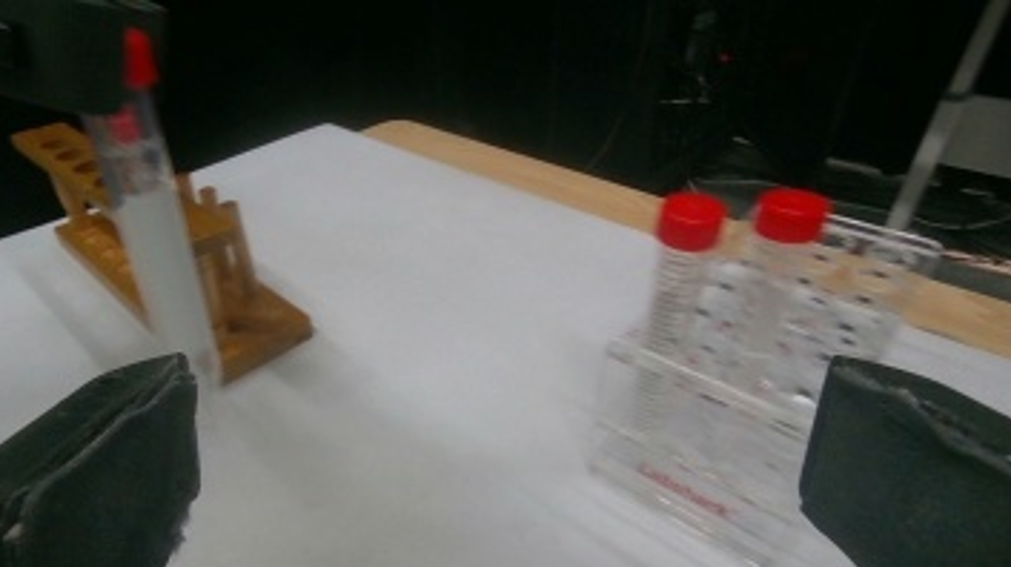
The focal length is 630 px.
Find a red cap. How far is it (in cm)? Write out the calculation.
Location: (694, 210)
Opposite edges: (663, 214), (721, 230)
Size in the image = √((721 - 663)² + (230 - 214)²) = 60 px
Physical size ≈ 1.8 cm
Depth = focal length × physical size / size in the image = 630 × 1.8 / 60 = 18.9 cm
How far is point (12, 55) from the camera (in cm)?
12.7
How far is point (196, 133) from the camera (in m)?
1.19
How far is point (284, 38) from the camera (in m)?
1.28
